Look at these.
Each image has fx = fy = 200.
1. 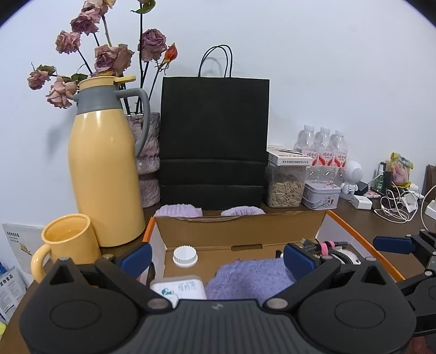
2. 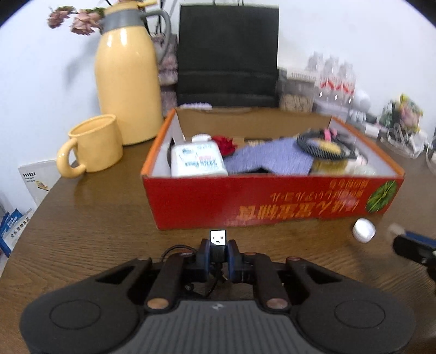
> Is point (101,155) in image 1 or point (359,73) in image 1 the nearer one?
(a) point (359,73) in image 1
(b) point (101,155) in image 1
b
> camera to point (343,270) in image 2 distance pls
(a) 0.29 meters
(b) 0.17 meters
b
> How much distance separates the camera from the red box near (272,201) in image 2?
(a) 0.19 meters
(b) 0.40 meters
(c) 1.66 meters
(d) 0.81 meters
a
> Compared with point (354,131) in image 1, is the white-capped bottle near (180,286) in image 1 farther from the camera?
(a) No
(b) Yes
a
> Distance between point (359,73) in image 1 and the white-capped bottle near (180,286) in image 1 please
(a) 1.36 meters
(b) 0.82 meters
b
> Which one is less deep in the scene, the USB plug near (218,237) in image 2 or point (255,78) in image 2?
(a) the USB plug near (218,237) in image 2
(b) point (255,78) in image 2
a
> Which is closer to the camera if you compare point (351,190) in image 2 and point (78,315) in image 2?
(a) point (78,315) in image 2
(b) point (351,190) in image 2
a
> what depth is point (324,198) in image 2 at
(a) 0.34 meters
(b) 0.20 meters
b
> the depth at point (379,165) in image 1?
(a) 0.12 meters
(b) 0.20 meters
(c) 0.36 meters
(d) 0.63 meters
d
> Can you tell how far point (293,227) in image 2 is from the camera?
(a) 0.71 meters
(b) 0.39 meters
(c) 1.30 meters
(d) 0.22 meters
d
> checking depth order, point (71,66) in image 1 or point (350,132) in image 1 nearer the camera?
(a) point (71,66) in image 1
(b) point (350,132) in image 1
a
